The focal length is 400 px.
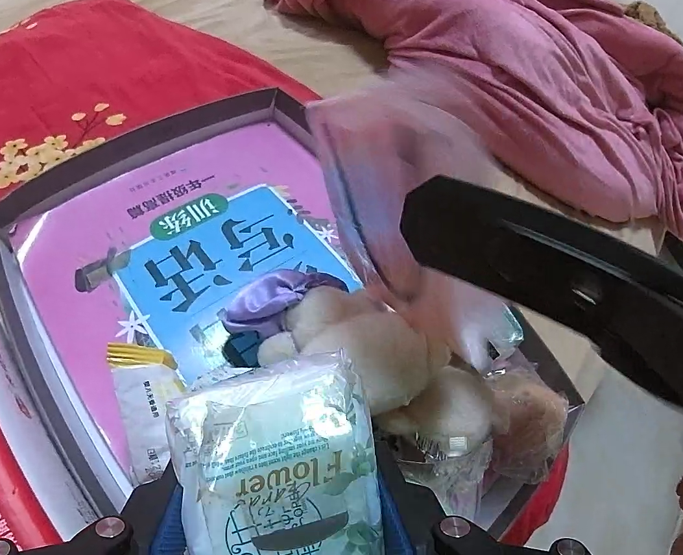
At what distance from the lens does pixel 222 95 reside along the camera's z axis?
0.31 m

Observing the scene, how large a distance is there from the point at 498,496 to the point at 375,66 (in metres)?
0.44

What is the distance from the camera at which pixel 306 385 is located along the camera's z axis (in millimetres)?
97

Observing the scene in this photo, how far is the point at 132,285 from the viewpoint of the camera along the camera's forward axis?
19.3 centimetres

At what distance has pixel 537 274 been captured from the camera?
6.6cm

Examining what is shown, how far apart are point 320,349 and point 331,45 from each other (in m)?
0.44

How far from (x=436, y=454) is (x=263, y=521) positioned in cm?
8.2

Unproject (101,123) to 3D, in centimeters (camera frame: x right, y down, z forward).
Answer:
(-18.4, -13.3, 26.4)

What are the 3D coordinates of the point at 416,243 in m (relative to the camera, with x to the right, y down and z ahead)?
(0.016, -0.007, 0.084)

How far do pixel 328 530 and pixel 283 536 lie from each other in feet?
0.04

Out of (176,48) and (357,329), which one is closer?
(357,329)

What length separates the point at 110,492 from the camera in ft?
0.42

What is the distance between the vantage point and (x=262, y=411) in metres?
0.09

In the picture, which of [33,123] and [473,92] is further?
[473,92]

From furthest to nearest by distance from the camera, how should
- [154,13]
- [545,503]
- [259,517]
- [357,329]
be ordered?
[154,13], [545,503], [357,329], [259,517]

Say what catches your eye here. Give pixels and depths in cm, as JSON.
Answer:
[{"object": "crumpled pink duvet", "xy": [521, 50], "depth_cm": 32.5}, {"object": "cream plush toy", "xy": [359, 343], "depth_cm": 14.0}, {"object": "purple scrunchie", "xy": [275, 297], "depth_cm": 16.5}, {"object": "pale green tissue pack", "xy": [288, 473], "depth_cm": 8.6}]

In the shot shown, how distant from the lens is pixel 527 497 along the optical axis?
0.524 feet

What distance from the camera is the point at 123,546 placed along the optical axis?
2.26 inches
